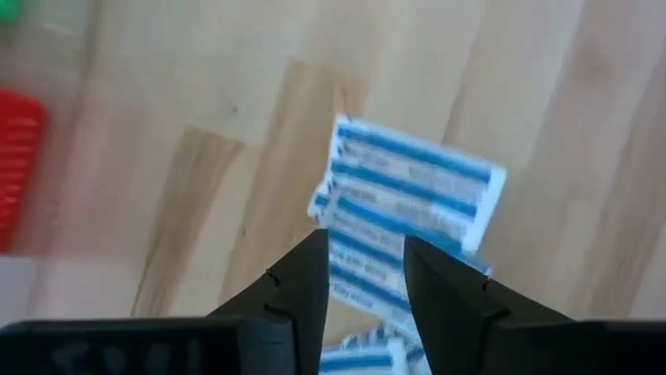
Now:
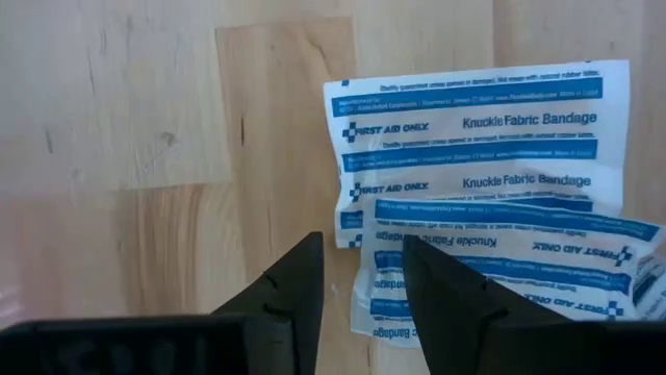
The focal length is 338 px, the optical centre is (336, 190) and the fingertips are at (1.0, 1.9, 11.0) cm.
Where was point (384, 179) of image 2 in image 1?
[351, 187]
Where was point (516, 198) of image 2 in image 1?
[424, 228]
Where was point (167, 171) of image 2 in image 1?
[224, 127]
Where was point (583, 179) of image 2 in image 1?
[462, 230]
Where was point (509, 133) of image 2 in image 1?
[433, 187]
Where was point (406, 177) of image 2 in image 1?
[365, 191]
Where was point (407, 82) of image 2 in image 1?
[385, 133]
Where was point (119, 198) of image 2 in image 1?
[185, 133]
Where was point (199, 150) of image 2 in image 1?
[249, 123]
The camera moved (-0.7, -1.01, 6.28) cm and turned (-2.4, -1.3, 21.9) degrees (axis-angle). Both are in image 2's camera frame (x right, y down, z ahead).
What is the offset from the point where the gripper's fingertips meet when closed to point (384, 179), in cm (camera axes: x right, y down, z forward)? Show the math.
Match in image 1: (351, 187)
Lens distortion: small
Without the rotation = (351, 187) rotated by (2.4, 1.3, -21.9) degrees = (354, 166)
Shift in x = 354 - 384 = -30 px
Pixels from centre = 354 - 336 = 18 px
Depth = (focal length × move right - pixels from centre × move ahead) / shift = (338 × (-0.7) - 18 × 6.28) / (-30) = (-236.6 - 113.04) / (-30) = -349.64 / (-30) = 11.7 cm
Right of the camera = (x - centre x) × depth / focal length = (384 - 336) × 11.7 / 338 = 1.7 cm
Down from the camera = (y - centre y) × depth / focal length = (179 - 190) × 11.7 / 338 = -0.4 cm
From the fingertips = (right, down, depth) - fingertips = (1.7, -0.4, 11.7) - (1.0, 1.9, 11.0) = (0.7, -2.3, 0.7) cm
Between the fingers? no
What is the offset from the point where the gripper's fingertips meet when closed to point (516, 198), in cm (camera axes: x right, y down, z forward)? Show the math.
Match in image 1: (424, 228)
Lens distortion: small
Without the rotation = (424, 228) rotated by (2.4, 1.3, -21.9) degrees = (437, 177)
Shift in x = 437 - 516 = -79 px
Pixels from centre = 437 - 336 = 101 px
Depth = (focal length × move right - pixels from centre × move ahead) / shift = (338 × (-0.7) - 101 × 6.28) / (-79) = (-236.6 - 634.28) / (-79) = -870.88 / (-79) = 11.0 cm
Right of the camera = (x - centre x) × depth / focal length = (516 - 336) × 11.0 / 338 = 5.9 cm
Down from the camera = (y - centre y) × depth / focal length = (198 - 190) × 11.0 / 338 = 0.3 cm
From the fingertips = (right, down, depth) - fingertips = (5.9, 0.3, 11.0) - (1.0, 1.9, 11.0) = (4.9, -1.6, 0.0) cm
Between the fingers? maybe
